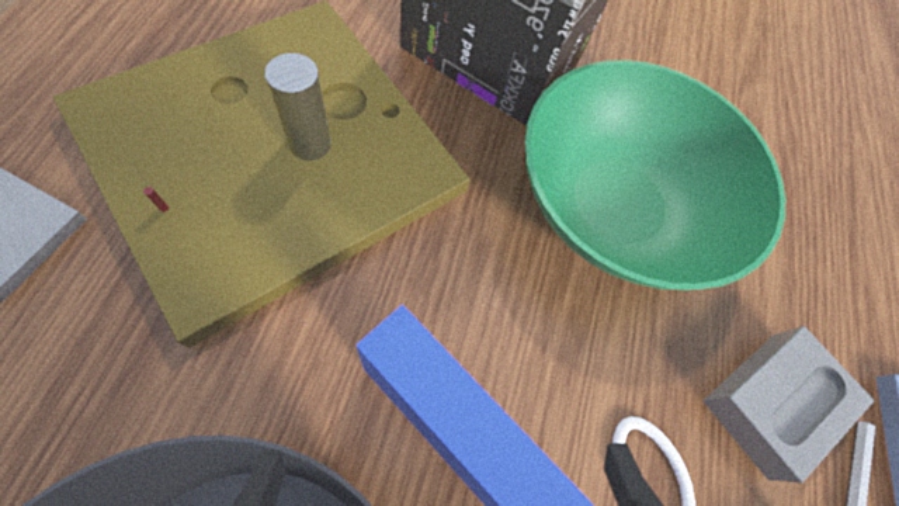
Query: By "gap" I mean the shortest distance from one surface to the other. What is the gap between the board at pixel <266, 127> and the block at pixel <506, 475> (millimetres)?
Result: About 53mm.
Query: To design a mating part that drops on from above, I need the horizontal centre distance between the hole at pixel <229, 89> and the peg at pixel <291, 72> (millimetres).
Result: About 61mm.
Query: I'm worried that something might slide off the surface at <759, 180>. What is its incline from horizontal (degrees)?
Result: About 70°.
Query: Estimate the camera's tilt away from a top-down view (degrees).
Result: About 24°.
